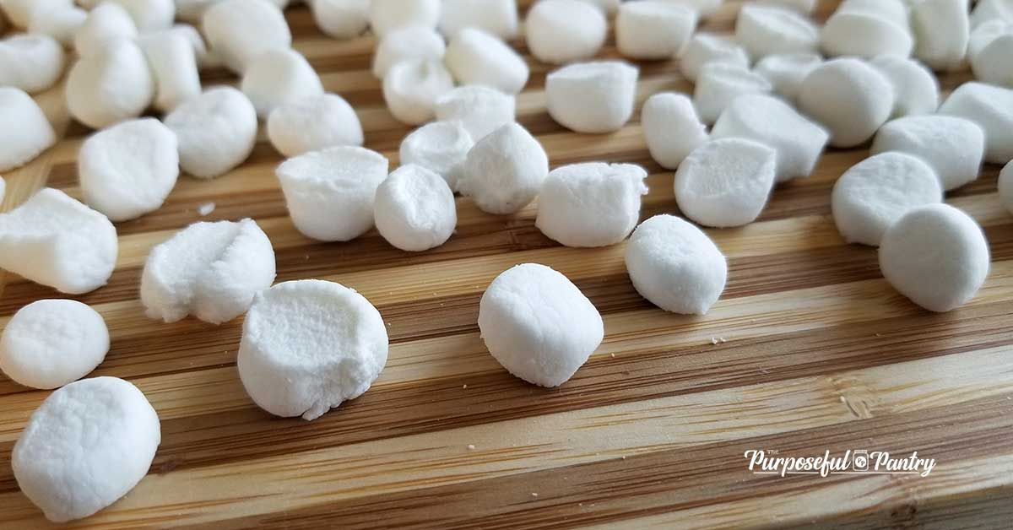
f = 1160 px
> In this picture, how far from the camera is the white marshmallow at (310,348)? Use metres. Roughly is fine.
about 0.10 metres
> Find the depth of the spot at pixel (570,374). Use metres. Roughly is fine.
about 0.11 metres
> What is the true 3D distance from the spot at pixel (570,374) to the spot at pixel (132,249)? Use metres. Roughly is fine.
about 0.05 metres
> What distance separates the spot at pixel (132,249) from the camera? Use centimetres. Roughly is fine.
about 12 centimetres
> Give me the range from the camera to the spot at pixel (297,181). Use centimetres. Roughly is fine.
about 12 centimetres
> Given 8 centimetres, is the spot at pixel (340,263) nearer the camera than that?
no
